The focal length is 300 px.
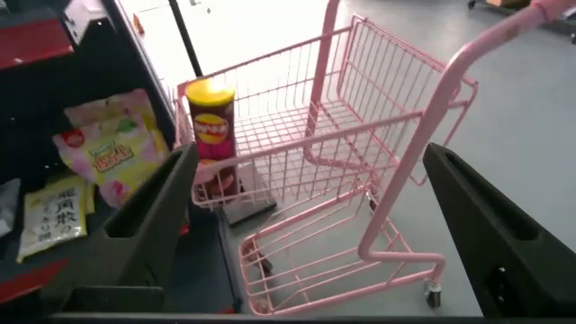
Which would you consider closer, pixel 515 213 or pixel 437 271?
pixel 515 213

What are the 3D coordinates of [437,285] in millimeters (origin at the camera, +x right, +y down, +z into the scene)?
(462, 384, 903)

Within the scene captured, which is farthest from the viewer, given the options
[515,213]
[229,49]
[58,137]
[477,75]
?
[229,49]

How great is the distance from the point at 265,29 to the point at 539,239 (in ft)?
10.458

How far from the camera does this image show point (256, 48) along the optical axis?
2.628 metres

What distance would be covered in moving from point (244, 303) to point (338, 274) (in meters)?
0.339

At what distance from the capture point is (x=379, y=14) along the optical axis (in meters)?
3.037

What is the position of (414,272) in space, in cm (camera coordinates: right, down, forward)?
(43.7, 38.3, 101.1)

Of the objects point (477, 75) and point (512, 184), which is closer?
point (512, 184)

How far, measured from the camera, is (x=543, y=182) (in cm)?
129.0

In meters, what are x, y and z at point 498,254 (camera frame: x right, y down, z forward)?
(0.055, 0.025, 0.077)

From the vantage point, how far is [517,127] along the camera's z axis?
155.3 cm

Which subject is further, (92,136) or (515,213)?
(92,136)

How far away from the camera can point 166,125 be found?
2.462 feet

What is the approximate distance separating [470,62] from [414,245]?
86.8 cm

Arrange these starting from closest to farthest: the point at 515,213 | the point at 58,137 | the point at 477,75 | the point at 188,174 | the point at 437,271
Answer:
the point at 515,213 → the point at 188,174 → the point at 58,137 → the point at 437,271 → the point at 477,75

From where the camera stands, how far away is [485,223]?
0.082 m

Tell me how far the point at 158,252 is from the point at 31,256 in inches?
29.35

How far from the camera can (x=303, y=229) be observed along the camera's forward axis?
47.03 inches

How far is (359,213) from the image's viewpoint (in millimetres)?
1225

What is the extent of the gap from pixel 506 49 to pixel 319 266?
214.2 centimetres

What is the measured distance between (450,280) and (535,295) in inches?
43.86

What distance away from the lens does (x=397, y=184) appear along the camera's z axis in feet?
1.692
